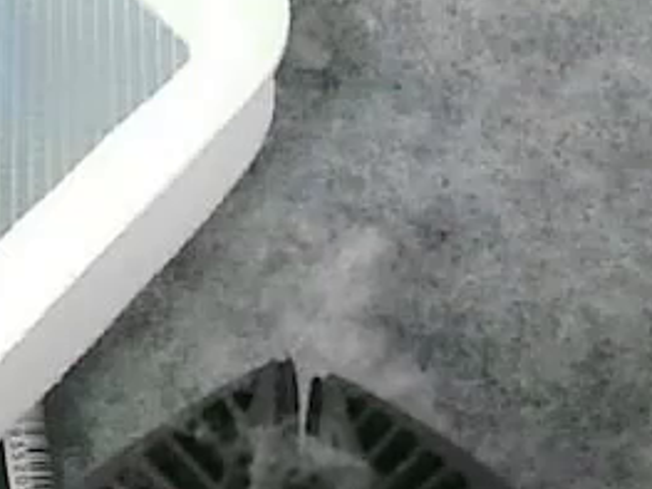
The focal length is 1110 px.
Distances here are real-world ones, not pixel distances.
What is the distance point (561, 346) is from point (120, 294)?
0.062 meters

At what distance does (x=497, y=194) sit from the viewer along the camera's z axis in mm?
167

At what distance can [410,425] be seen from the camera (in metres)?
0.121

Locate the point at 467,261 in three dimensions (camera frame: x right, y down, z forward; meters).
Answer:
(0.021, 0.003, 0.164)

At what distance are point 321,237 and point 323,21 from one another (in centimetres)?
3.7

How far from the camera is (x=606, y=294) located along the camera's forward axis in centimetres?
16.1

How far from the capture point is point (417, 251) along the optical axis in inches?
6.49

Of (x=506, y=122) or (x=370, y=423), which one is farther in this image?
(x=506, y=122)

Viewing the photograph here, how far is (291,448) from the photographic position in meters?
0.122

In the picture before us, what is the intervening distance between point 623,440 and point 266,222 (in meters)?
0.060

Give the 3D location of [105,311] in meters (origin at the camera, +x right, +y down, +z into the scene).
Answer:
(-0.029, 0.009, 0.148)

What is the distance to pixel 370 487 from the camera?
115mm

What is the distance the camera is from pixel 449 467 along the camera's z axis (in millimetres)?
113

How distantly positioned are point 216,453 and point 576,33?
9.3 cm

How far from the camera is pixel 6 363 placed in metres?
0.132

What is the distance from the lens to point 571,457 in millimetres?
154

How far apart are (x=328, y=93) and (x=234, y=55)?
0.092ft

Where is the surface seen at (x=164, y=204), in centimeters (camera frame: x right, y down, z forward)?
(-2.1, -0.5, 14.4)

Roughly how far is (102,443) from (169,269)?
0.026 metres

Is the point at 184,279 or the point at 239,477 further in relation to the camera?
the point at 184,279
